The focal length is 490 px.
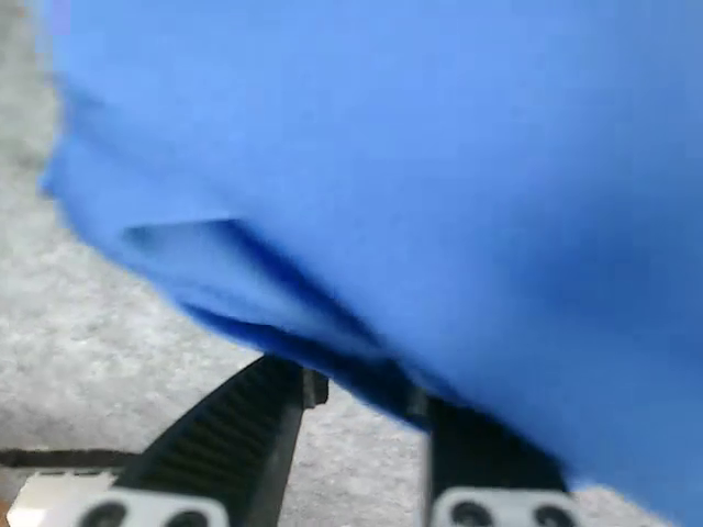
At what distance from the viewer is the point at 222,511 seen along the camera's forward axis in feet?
0.24

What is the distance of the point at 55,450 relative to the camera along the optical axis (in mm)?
180

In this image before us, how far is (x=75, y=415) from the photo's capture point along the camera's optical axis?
0.522ft

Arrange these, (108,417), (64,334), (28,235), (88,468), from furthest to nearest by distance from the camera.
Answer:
(88,468)
(108,417)
(64,334)
(28,235)

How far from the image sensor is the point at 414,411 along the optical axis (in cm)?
10.2

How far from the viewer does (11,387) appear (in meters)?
0.15

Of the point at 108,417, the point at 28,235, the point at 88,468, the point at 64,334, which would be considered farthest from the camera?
the point at 88,468

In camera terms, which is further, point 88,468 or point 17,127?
point 88,468

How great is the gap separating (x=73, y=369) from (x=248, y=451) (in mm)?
81

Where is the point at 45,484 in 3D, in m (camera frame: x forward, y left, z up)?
(0.178, 0.114, -0.080)

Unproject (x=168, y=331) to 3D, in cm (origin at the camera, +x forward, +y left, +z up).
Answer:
(12.1, 4.7, -1.6)

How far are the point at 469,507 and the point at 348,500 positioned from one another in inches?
4.04

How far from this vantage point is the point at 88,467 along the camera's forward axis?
0.18 m

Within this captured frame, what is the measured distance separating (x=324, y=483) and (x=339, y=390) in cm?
5.3

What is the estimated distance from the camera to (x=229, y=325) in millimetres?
114

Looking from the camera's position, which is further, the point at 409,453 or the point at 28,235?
the point at 409,453

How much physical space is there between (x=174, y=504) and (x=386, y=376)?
0.182 feet

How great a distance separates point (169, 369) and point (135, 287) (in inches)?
1.20

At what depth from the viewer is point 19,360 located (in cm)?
14.3

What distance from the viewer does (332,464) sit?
15.2cm

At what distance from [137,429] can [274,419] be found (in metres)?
0.08

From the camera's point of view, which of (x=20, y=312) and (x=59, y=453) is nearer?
(x=20, y=312)

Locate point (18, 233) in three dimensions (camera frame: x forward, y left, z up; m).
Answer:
(0.108, 0.075, 0.007)
